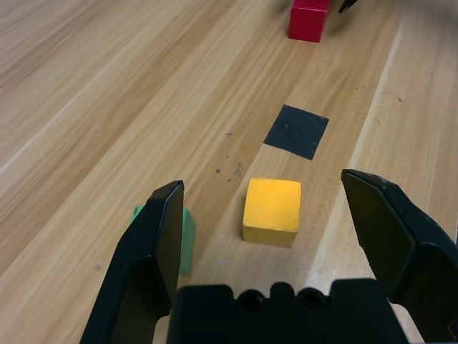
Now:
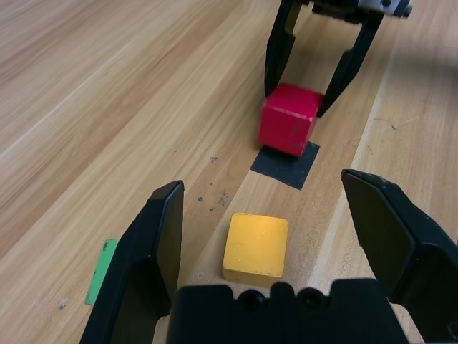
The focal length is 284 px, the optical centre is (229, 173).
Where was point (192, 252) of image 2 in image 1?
[213, 218]
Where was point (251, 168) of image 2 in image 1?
[264, 141]
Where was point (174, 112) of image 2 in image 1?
[189, 93]
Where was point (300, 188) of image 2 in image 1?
[311, 158]
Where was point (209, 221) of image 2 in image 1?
[227, 190]
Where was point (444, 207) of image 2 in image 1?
[450, 171]
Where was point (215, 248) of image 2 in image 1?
[233, 214]
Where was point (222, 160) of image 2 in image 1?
[236, 135]
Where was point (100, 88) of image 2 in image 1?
[118, 74]
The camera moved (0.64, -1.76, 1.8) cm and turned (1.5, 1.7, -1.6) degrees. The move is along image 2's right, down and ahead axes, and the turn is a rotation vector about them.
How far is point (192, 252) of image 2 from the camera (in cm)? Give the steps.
Match in image 1: (213, 218)
Lens distortion: small
Corrected for the turn = (213, 218) rotated by (-1.5, -1.7, 1.6) degrees = (203, 225)
Shift in y = 225 - 252 = -27 px
Pixels from centre = 225 - 173 = 52 px
Depth = (focal length * move down - pixels from centre * move ahead) / shift = (284 * (-1.76) - 52 * 1.8) / (-27) = (-499.84 - 93.6) / (-27) = -593.44 / (-27) = 22.0 cm
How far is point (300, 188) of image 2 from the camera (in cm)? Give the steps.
Match in image 1: (311, 158)
Lens distortion: small
Corrected for the turn = (311, 158) rotated by (-1.5, -1.7, 1.6) degrees = (302, 168)
Shift in y = 168 - 188 = -20 px
Pixels from centre = 168 - 173 = -5 px
Depth = (focal length * move down - pixels from centre * move ahead) / shift = (284 * (-1.76) - (-5) * 1.8) / (-20) = (-499.84 - (-9)) / (-20) = -490.84 / (-20) = 24.5 cm
